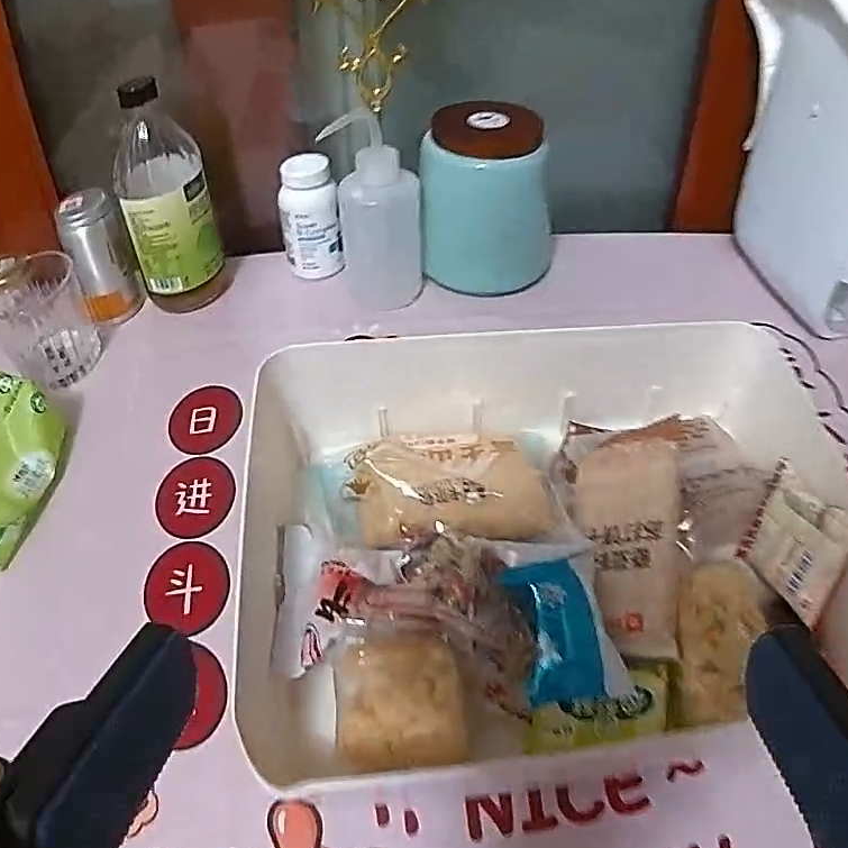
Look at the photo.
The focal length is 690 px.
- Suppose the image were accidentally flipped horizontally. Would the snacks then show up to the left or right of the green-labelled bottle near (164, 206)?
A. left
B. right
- A. left
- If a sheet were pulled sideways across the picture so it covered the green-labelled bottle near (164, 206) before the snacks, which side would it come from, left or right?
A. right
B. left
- B. left
